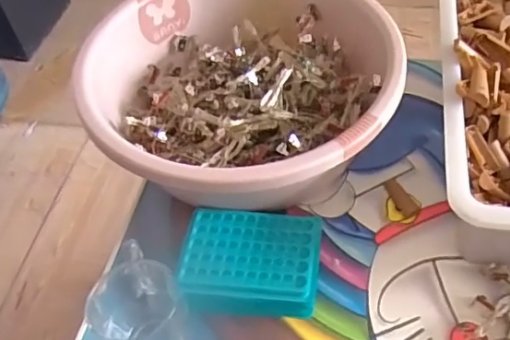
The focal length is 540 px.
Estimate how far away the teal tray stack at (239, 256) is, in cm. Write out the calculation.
Endpoints: (177, 263), (319, 263)
Physical span ~ 13.8 cm
Span in pixels = 319 - 177 = 142 px
Depth = focal length * physical span / span in pixels = 540 * 13.8 / 142 = 52.5 cm
